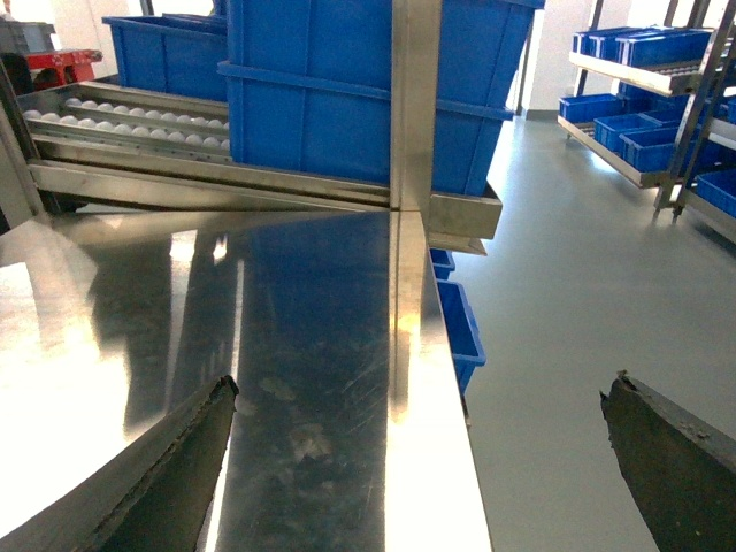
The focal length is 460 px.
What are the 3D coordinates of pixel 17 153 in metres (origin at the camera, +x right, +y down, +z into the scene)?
(-0.551, -0.204, 0.706)

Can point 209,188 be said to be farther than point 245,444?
Yes

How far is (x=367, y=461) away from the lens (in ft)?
1.09

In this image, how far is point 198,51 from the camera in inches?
45.30

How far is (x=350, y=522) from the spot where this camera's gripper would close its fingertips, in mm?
232

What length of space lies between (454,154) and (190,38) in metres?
0.79

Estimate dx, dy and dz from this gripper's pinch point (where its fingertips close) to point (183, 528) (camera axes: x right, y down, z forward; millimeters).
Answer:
(-44, 21, -18)

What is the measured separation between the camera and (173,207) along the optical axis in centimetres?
76.7

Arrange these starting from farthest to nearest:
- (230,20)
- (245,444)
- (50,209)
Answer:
(50,209)
(230,20)
(245,444)

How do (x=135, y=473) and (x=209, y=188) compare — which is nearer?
(x=135, y=473)

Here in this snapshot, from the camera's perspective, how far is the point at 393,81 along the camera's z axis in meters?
0.65

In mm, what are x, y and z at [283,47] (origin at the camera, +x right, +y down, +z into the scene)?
(-146, -375, 722)

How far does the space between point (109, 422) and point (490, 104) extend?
0.68 meters

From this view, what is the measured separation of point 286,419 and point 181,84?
1124 mm

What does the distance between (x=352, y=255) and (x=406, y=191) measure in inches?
6.90

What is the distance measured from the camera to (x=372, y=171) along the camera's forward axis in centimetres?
81.3

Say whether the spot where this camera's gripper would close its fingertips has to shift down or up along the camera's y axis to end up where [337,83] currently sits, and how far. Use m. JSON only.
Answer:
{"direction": "up", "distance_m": 0.344}

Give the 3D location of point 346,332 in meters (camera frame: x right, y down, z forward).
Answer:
(-0.030, 0.048, 0.470)

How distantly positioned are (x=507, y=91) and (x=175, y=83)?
89.4 cm

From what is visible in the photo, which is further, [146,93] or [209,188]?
[146,93]

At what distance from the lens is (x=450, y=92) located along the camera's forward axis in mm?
739

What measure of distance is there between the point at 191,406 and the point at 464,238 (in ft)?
2.58

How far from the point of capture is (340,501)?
30.5 cm

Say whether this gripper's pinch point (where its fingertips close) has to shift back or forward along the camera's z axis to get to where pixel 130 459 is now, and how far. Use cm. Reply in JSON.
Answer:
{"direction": "back", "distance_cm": 2.5}

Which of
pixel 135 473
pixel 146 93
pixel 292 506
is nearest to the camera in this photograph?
pixel 135 473

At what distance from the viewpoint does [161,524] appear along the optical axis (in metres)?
0.08

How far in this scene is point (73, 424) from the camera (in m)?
0.36
